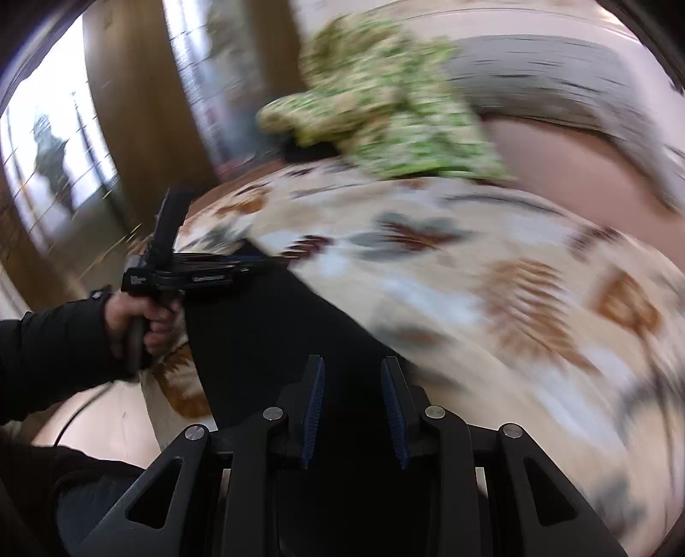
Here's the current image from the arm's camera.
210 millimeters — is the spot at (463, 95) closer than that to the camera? no
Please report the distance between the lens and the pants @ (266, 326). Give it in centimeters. approx. 24.2 centimeters
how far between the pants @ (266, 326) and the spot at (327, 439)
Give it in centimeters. approx. 12.3 centimeters
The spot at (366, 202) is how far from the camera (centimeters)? approx. 41.6 centimeters
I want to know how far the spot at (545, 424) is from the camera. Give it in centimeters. approx. 14.5 centimeters
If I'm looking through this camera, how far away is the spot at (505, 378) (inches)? approx. 7.2 inches
